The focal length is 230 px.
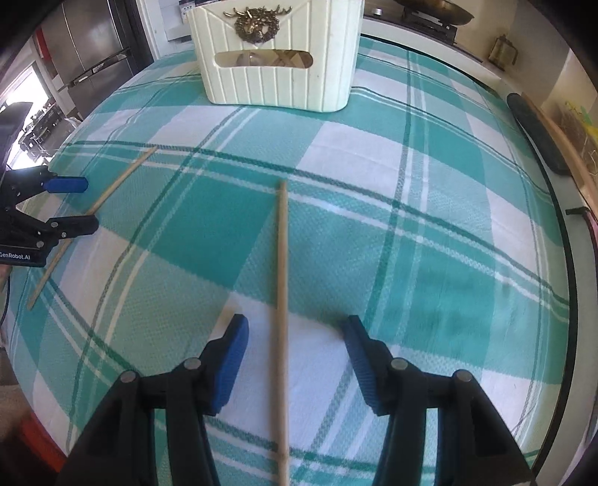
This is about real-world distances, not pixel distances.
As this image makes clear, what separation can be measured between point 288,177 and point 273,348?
116 mm

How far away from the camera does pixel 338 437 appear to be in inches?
3.85

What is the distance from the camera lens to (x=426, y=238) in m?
0.14

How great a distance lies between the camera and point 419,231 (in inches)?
5.67

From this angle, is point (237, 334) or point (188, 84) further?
point (188, 84)

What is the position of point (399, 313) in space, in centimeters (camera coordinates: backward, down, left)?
(-12.4, 3.2, -6.2)

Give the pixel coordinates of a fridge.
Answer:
[93, 49]

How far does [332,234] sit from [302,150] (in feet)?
0.27

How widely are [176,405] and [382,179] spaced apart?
18.3cm

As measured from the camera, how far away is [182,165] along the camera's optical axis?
0.552 ft

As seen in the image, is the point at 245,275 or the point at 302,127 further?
the point at 302,127

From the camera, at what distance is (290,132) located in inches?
7.11

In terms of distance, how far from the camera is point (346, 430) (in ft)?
0.33

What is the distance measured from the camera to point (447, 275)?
13.2 centimetres

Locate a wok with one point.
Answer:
(443, 9)

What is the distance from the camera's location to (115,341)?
0.11m

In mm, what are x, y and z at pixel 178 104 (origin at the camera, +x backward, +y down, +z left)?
(-214, -194, 147)

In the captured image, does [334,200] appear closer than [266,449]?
No

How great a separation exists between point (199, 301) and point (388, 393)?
0.11m
